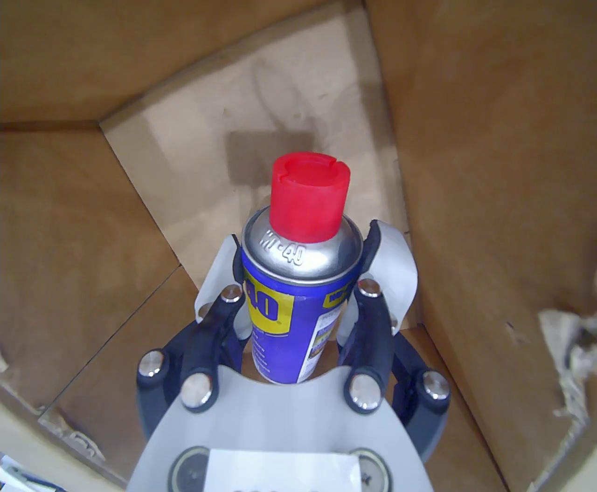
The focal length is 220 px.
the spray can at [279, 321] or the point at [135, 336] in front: The spray can at [279, 321]
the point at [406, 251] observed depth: 0.094m
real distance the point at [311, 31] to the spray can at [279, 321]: 0.179m
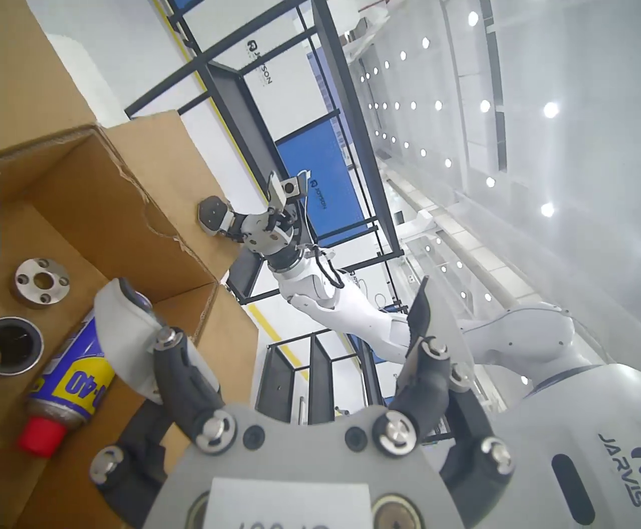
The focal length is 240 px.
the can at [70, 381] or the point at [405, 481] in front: The point at [405, 481]
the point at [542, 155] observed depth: 3.756m
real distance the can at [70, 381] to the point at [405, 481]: 0.318m
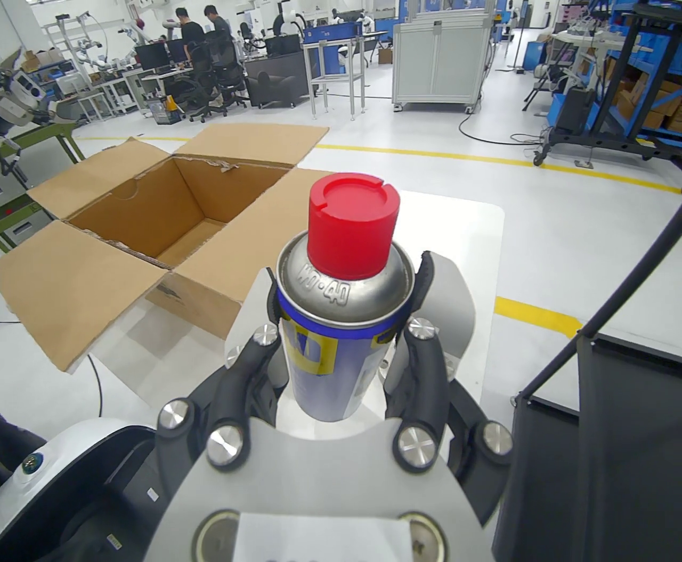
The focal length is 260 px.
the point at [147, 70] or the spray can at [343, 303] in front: The spray can at [343, 303]
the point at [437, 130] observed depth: 2.552m
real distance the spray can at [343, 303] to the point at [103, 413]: 1.311m
